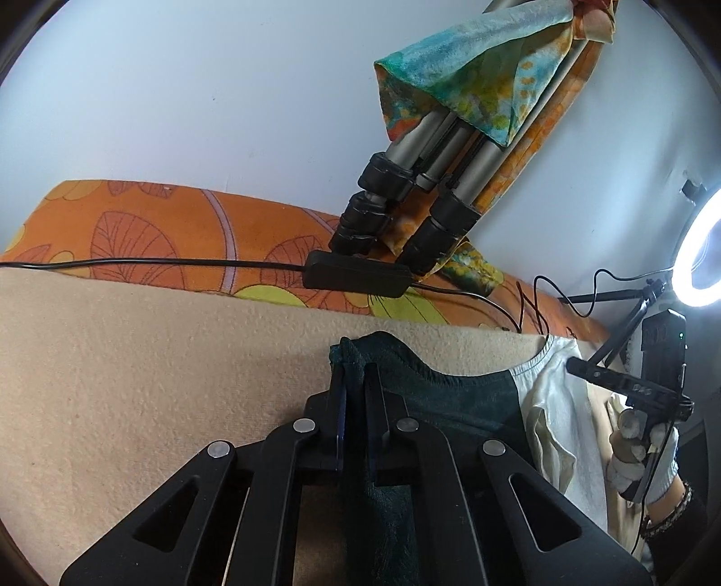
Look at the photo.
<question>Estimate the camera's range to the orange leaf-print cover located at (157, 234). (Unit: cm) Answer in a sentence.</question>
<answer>The distance from the camera to the orange leaf-print cover located at (157, 234) is 12.8 cm.</answer>
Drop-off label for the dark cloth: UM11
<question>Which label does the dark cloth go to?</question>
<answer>The dark cloth goes to UM11.</answer>
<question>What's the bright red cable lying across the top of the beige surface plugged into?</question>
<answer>That cable is black, not red, and I can't see what it's plugged into at its left end.</answer>
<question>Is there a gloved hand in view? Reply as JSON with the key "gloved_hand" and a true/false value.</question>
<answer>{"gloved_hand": true}</answer>
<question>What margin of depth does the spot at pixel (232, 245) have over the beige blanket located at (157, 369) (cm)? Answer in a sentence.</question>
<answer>From the viewpoint, the spot at pixel (232, 245) is farther than the beige blanket located at (157, 369) by approximately 5.9 cm.</answer>
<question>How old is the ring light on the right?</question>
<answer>I can't tell the ring light's age from a photo.</answer>
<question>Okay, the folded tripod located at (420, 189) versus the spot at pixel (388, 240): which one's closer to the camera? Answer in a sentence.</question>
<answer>The folded tripod located at (420, 189) and the spot at pixel (388, 240) differ in depth, and the closer of them is the folded tripod located at (420, 189).</answer>
